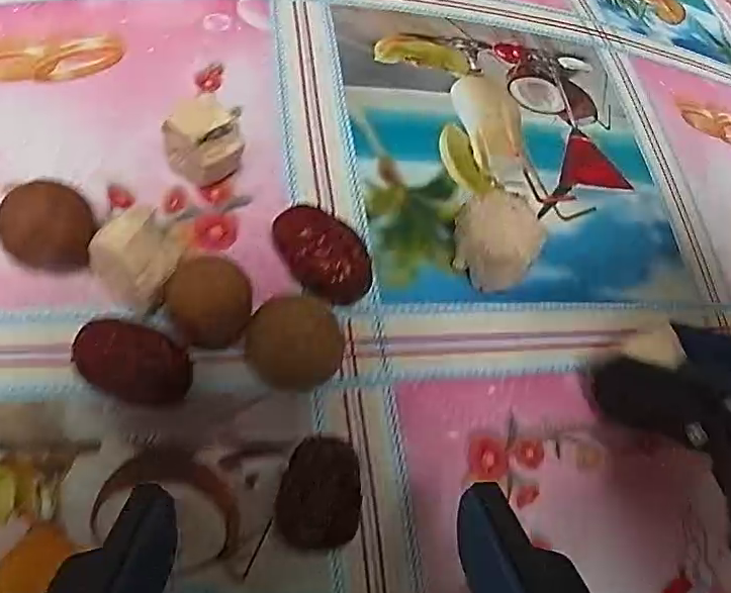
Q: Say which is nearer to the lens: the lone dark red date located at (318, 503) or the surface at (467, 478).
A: That's the lone dark red date located at (318, 503).
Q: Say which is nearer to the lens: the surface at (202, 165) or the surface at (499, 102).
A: That's the surface at (202, 165).
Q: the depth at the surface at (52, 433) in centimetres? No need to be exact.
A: Around 13 centimeters.
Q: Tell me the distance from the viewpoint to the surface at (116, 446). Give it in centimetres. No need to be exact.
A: Around 13 centimeters.
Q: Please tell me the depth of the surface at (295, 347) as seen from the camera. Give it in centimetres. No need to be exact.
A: I'd say 14 centimeters.
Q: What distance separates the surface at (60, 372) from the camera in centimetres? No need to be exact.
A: I'd estimate 14 centimeters.
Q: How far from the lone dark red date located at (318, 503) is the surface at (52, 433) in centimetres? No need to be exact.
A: 6 centimeters
